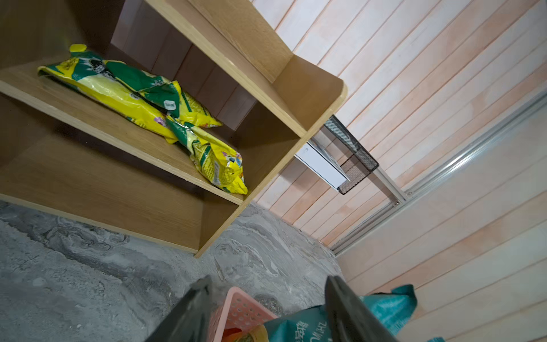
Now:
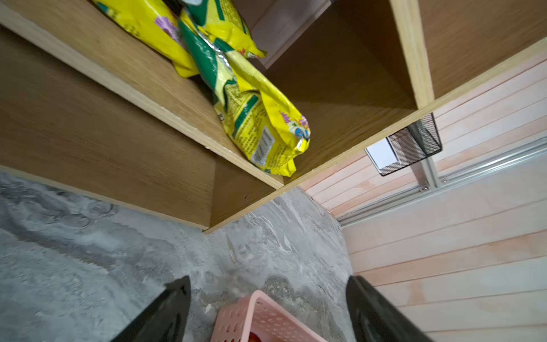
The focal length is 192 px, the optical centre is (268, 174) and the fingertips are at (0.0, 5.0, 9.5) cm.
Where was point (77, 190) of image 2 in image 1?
[104, 225]
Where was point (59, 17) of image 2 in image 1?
[110, 126]
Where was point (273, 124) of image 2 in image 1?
[217, 157]
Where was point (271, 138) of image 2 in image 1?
[218, 165]
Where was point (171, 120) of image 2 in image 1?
[163, 166]
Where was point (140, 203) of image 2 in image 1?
[146, 233]
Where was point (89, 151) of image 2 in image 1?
[111, 200]
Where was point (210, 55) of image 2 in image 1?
[182, 130]
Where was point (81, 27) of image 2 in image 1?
[119, 128]
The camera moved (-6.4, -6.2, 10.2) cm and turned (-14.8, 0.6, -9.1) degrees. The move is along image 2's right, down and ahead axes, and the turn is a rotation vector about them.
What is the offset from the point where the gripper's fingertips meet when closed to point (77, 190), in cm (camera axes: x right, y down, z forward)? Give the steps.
Match in image 1: (104, 225)
Lens distortion: small, but non-square pixels can throw off triangulation
Depth ≈ 20.3 cm
Right of the camera ≈ -20.3 cm
Down from the camera ≈ 1.5 cm
Offset = (right, down, depth) - fingertips = (-20.3, 1.5, 20.3) - (0.0, 5.0, 9.5) = (-20.3, -3.5, 10.8) cm
Between the fingers? no
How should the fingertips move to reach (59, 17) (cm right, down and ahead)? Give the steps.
Match in image 1: (110, 126)
Lens distortion: small
Without the rotation = (110, 126) rotated by (14.8, -0.6, 9.1) degrees = (101, 38)
Disparity in x = 101 - 59 = 42 px
Pixels from centre = 101 - 268 = -167 px
Depth = (focal length × move right - pixels from centre × move ahead) / disparity = (192 × (-6.4) - (-167) × 10.2) / 42 = (-1228.8 - (-1703.4)) / 42 = 474.6 / 42 = 11.3 cm
Right of the camera ≈ -12.3 cm
Down from the camera ≈ -8.8 cm
Offset = (right, down, depth) - fingertips = (-12.3, -8.8, 11.3) - (0.0, 5.0, 9.5) = (-12.3, -13.8, 1.8) cm
Between the fingers? no
